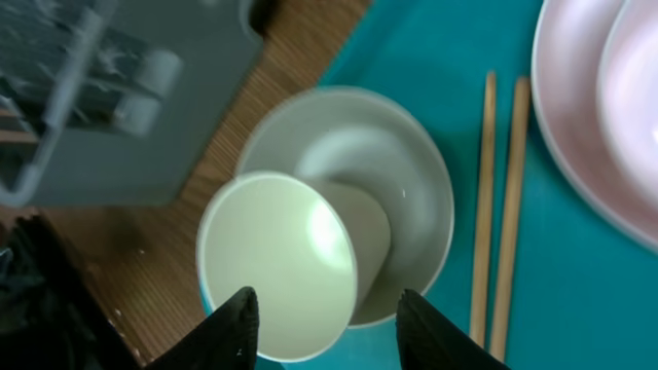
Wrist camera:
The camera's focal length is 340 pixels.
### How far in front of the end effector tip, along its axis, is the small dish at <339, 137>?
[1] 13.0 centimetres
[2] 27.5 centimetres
1

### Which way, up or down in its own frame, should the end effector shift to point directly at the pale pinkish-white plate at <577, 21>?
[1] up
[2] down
1

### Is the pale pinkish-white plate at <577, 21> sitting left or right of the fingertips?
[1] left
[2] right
2

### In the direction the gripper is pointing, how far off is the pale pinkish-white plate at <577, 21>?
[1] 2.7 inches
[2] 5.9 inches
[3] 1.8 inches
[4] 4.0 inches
4

